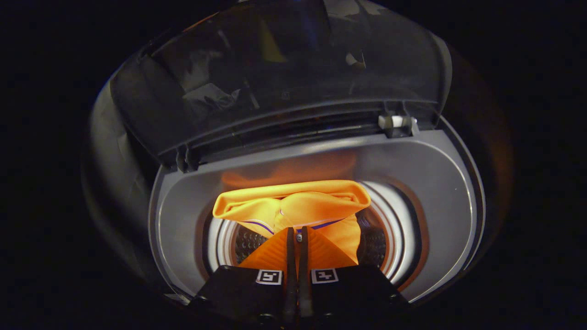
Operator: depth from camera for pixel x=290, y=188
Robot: 6.3 in.
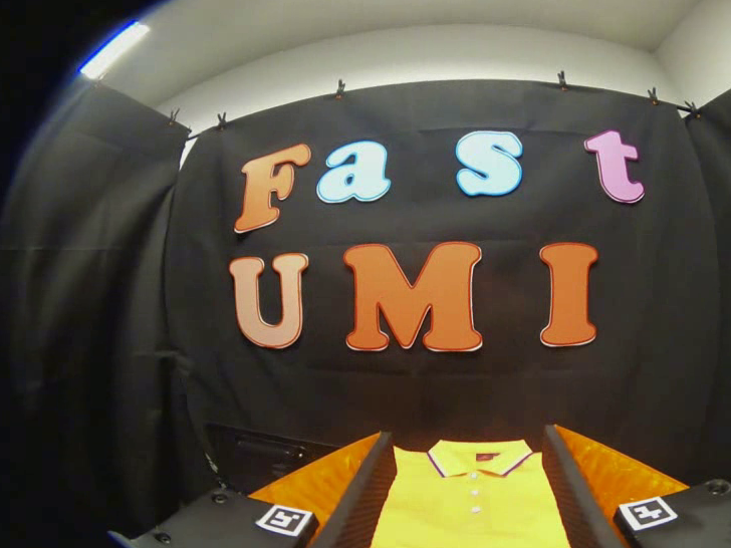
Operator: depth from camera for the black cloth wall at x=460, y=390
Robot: 31.3 in.
